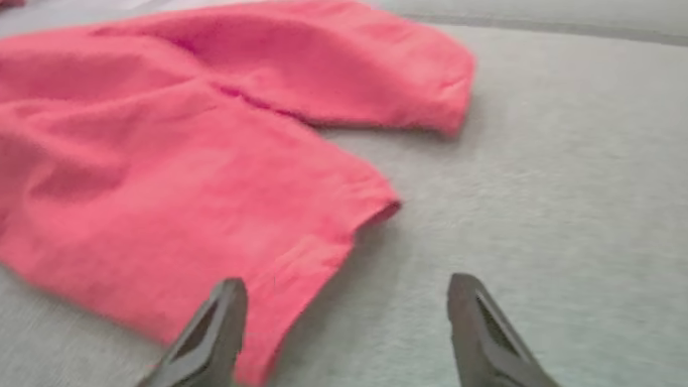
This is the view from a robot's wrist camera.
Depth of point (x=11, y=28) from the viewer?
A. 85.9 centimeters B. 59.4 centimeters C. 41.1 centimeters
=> C. 41.1 centimeters
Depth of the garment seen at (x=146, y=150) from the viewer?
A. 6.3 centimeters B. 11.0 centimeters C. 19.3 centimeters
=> C. 19.3 centimeters
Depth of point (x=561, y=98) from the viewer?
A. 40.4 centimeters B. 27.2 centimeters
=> B. 27.2 centimeters
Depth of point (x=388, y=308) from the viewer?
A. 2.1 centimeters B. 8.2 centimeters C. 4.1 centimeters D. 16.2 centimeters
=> D. 16.2 centimeters
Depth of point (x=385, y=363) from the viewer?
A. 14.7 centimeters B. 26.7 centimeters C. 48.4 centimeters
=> A. 14.7 centimeters
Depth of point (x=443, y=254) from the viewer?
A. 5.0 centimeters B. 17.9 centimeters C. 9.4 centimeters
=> B. 17.9 centimeters
